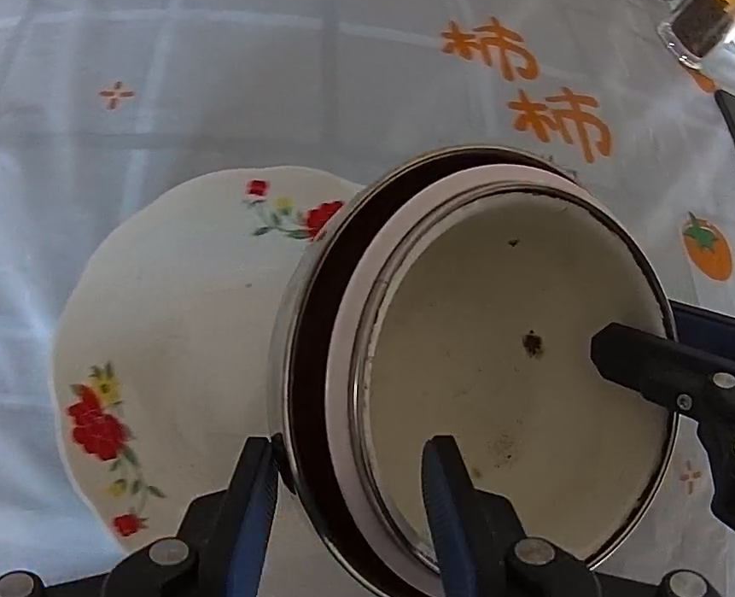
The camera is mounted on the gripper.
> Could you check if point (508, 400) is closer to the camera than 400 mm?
Yes
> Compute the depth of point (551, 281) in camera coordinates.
About 157 mm
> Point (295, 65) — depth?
About 297 mm
